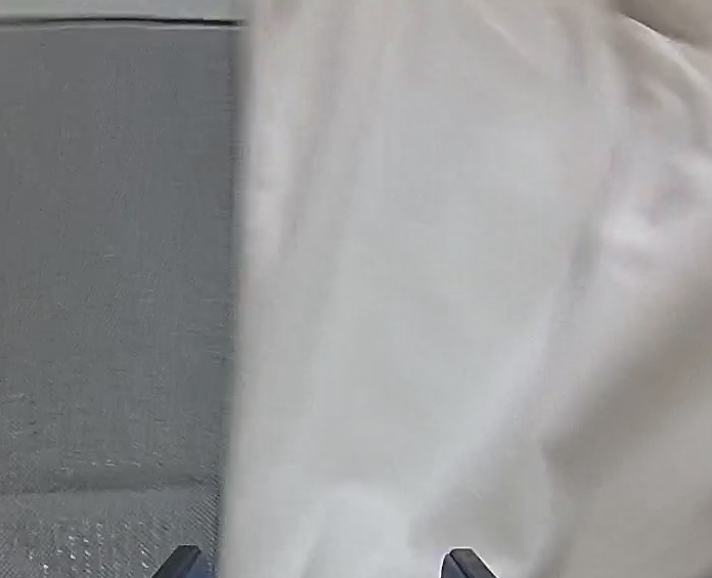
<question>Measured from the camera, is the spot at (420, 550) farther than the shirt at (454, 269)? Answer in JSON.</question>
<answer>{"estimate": false}</answer>
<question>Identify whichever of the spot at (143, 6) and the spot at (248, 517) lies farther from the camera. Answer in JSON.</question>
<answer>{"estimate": "spot at (143, 6)"}</answer>
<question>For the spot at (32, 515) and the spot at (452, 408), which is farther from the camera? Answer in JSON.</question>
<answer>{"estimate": "spot at (452, 408)"}</answer>
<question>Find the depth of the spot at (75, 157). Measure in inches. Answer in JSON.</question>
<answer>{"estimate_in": 11.0}</answer>
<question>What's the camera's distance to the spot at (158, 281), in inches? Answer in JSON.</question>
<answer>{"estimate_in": 10.2}</answer>
